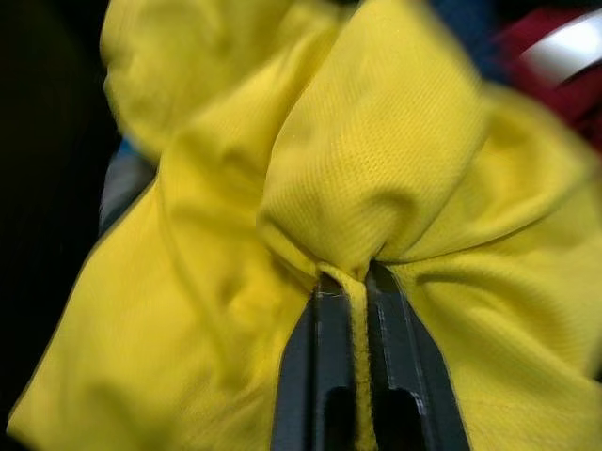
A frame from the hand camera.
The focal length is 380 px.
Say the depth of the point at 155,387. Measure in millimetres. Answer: The camera is 105 millimetres from the point at 155,387.
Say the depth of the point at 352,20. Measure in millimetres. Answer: The camera is 111 millimetres from the point at 352,20.
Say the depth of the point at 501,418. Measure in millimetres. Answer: The camera is 92 millimetres from the point at 501,418.
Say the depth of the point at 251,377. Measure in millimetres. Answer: The camera is 104 millimetres from the point at 251,377.
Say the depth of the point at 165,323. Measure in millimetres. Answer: The camera is 115 millimetres from the point at 165,323.
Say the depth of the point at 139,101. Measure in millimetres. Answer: The camera is 178 millimetres from the point at 139,101.
